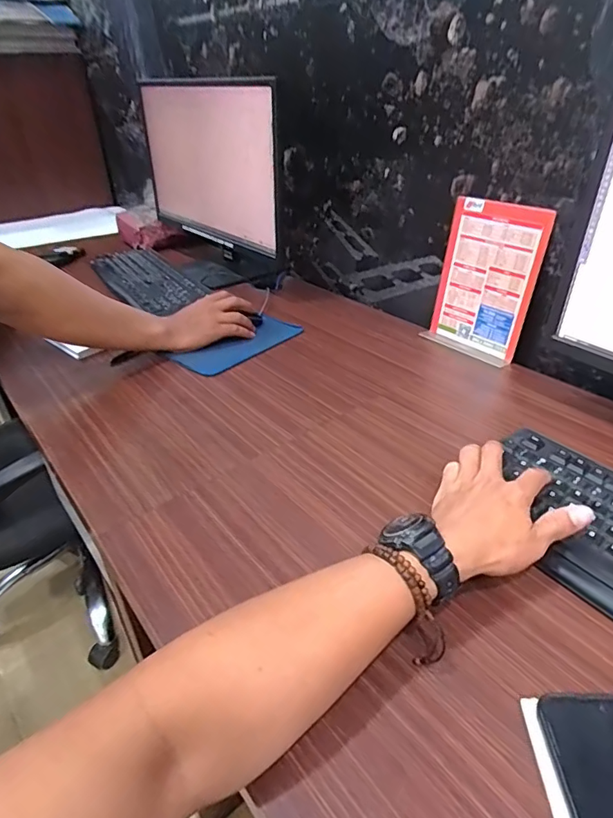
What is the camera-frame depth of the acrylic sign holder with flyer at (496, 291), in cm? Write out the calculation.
Opposite edges: (510, 203), (467, 354)
Actual span parallel to the image plane ≈ 23.3 cm
Span in pixels = √((510 - 467)² + (354 - 203)²) = 157 px
Focal length ≈ 490 px
Depth = focal length × actual span / span in pixels = 490 × 23.3 / 157 = 72.7 cm
